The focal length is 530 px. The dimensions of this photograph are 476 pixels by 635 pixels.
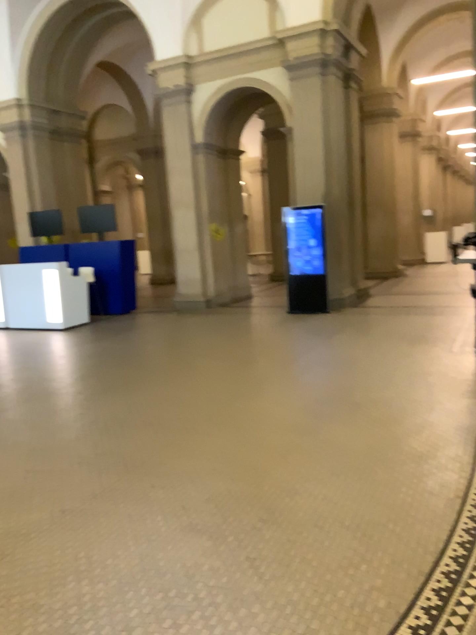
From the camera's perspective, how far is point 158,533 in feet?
8.50

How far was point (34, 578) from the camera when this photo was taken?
2318 mm

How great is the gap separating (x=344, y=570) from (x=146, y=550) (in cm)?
90

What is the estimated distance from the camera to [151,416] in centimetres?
426

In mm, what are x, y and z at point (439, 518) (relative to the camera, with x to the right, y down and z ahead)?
(957, 971, 2545)

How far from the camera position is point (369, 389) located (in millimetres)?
4555

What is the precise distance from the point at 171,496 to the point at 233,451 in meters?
0.66

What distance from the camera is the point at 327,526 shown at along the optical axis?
8.37ft

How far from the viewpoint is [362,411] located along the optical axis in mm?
4055

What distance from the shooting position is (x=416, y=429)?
364 cm

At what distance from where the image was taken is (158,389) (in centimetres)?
498

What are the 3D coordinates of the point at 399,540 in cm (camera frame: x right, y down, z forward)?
(72, 101, 239)

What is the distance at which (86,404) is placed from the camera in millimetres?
4672

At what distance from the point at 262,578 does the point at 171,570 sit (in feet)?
1.33

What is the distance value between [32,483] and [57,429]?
36.5 inches

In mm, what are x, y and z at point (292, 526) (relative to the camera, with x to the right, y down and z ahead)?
(260, 1018, 2574)
